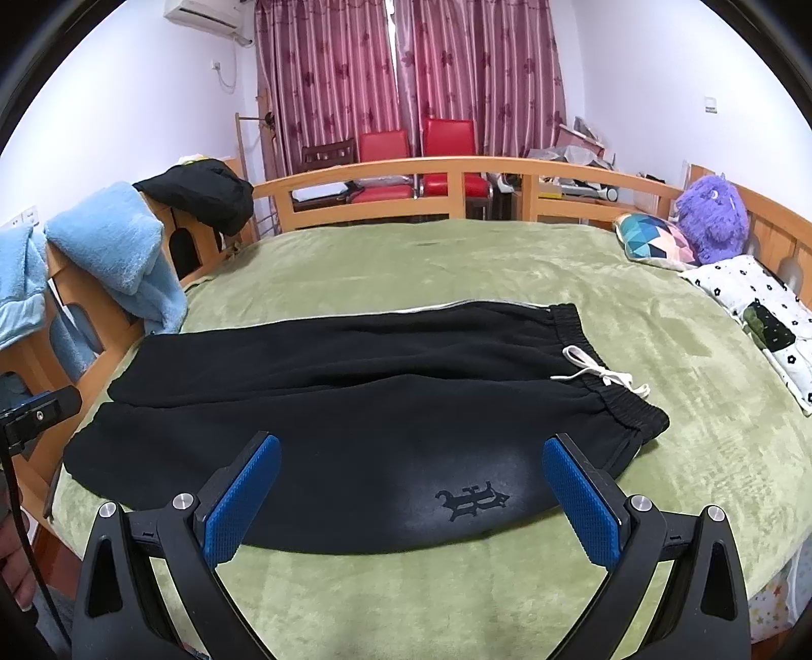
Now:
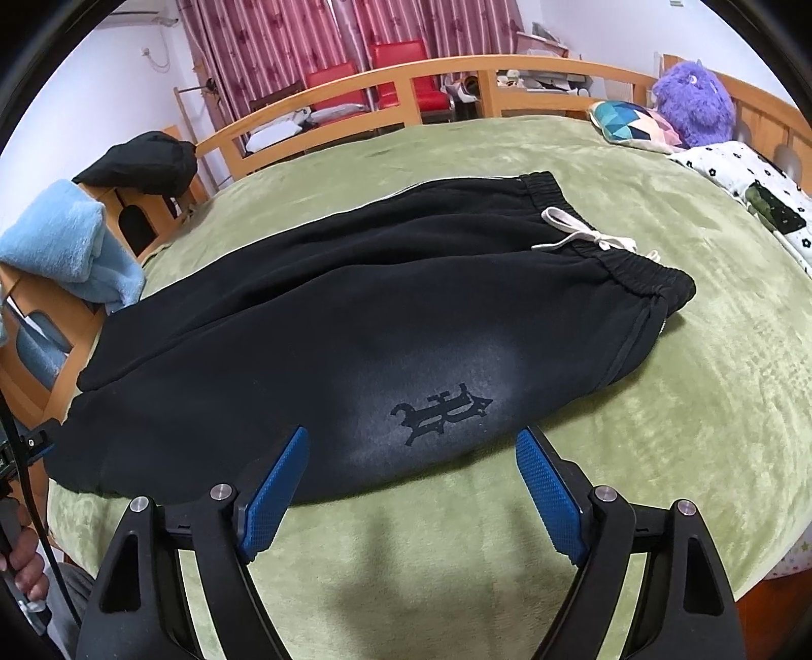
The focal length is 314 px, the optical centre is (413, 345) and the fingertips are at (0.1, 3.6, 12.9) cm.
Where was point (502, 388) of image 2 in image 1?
[516, 488]
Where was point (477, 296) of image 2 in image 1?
[505, 417]
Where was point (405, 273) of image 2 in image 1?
[453, 390]
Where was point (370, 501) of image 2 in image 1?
[415, 556]
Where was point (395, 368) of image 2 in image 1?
[439, 464]
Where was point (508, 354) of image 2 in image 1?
[522, 464]
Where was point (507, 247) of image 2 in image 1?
[532, 375]
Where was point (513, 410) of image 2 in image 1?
[523, 506]
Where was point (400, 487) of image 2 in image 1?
[437, 548]
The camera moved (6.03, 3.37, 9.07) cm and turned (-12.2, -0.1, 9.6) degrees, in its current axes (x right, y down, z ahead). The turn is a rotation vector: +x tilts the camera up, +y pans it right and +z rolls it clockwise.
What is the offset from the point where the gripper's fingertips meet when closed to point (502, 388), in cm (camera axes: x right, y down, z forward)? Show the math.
Same point in image 1: (516, 488)
Lens distortion: too large to triangulate
Depth by eye ≈ 21.9 cm
Right of the camera ≈ 6.4 cm
Down from the camera ≈ 3.1 cm
Offset = (right, down, depth) - fingertips = (6.4, 3.1, 21.9) - (0.1, 3.6, 12.9) = (6.3, -0.5, 9.0) cm
If I closed now, would that point be between the fingertips? no
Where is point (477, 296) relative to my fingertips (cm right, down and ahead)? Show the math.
Same point in image 1: (505, 417)
Lens distortion: too large to triangulate
Depth by eye ≈ 27.3 cm
Right of the camera ≈ 5.7 cm
Down from the camera ≈ -4.4 cm
Offset = (right, down, depth) - fingertips = (5.7, -4.4, 27.3) - (0.1, 3.6, 12.9) = (5.6, -8.0, 14.4) cm
If I closed now, would that point be between the fingertips? no
